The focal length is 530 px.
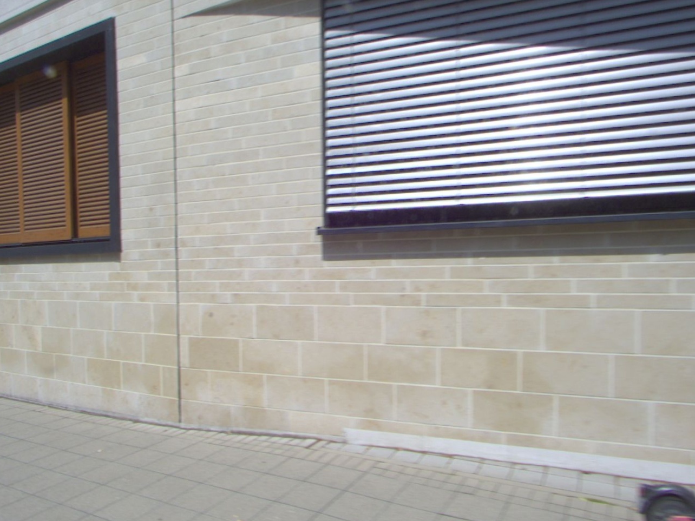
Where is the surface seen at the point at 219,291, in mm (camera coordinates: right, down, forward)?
(-1062, 250, 4338)

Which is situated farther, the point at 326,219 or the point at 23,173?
the point at 23,173

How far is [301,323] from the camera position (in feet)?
13.3

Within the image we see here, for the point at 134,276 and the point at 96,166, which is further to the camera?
the point at 96,166

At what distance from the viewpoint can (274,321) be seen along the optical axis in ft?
13.6

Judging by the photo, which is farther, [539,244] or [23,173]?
[23,173]

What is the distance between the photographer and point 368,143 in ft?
13.0

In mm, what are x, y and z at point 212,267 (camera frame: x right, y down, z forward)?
(-1125, 58, 4361)

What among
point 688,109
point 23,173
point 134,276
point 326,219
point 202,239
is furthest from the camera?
point 23,173

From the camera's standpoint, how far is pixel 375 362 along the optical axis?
386cm

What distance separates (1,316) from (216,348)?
3.26 m

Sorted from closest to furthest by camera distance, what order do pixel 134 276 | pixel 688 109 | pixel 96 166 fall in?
pixel 688 109 → pixel 134 276 → pixel 96 166

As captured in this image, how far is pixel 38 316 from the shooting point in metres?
5.45

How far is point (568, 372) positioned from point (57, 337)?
4.76 m

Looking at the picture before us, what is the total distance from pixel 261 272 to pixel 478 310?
5.52ft

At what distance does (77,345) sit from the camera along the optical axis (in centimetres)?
514

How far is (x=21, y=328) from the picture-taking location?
18.3ft

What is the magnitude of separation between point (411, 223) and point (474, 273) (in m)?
0.54

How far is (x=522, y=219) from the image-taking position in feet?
11.5

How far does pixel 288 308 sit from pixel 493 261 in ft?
5.12

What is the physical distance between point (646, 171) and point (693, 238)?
0.47 meters

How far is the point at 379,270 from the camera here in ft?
12.8

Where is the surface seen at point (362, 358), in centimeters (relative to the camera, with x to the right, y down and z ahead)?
(11, 70, 390)
